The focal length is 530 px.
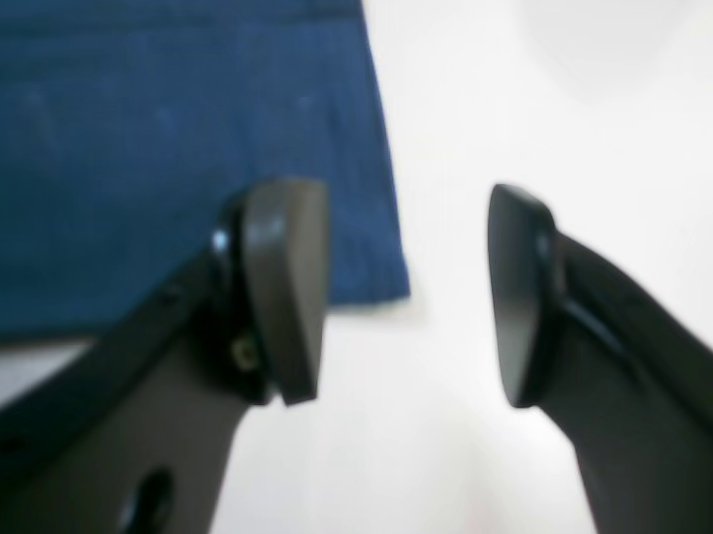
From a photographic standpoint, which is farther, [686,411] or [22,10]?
[22,10]

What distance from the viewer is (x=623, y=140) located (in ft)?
0.73

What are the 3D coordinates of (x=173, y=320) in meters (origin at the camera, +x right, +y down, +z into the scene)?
(-0.026, 0.008, 0.079)

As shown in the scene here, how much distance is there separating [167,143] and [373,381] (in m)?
0.11

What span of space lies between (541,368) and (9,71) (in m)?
0.20

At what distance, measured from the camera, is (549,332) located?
83mm

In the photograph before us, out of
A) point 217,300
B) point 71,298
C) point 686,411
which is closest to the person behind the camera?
point 686,411

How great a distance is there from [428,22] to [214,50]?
86mm

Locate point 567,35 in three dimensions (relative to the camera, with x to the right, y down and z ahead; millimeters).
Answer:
(93, -103, 226)

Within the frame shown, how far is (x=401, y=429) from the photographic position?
0.19m

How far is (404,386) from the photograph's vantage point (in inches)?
7.60

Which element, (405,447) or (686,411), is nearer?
(686,411)

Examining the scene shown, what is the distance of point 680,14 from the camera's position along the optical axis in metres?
0.24

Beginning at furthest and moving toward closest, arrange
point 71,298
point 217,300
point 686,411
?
1. point 71,298
2. point 217,300
3. point 686,411

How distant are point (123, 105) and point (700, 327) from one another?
0.24 m

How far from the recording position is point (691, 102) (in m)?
0.23

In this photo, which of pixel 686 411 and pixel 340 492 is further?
pixel 340 492

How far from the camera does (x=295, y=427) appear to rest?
0.18 meters

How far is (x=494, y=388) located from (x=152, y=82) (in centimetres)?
16.7

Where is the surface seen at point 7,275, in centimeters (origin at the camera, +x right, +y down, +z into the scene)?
(-11.0, 0.3, 17.9)

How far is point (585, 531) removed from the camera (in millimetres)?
195

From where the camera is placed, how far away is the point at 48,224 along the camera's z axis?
0.18 meters

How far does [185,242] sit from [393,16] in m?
0.12
